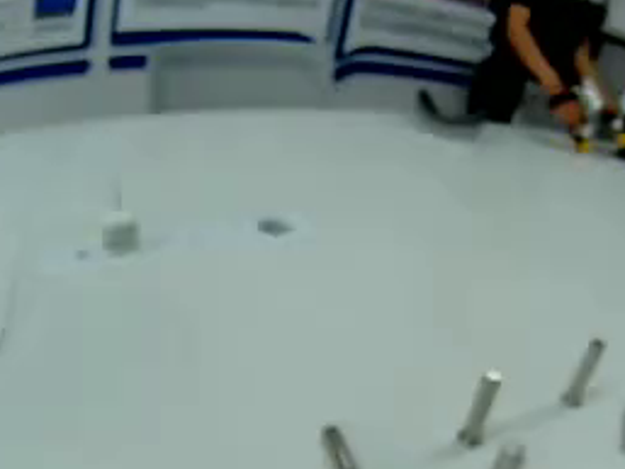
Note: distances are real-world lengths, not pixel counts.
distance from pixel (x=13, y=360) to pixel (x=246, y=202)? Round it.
35 centimetres
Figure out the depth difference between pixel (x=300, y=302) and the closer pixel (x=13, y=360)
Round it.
10 centimetres
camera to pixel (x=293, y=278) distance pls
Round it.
48 centimetres
